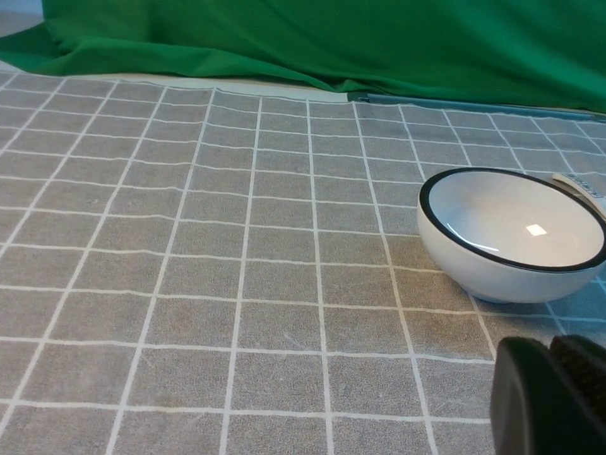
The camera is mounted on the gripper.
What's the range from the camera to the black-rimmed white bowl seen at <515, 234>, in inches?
Roughly 14.6 inches.

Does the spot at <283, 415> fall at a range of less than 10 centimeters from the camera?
No.

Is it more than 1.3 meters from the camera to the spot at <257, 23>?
No.

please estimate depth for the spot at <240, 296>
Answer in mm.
Roughly 335 millimeters.

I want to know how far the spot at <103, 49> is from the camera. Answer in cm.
Roughly 56.9 centimeters.

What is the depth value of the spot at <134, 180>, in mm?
Roughly 428 millimeters.

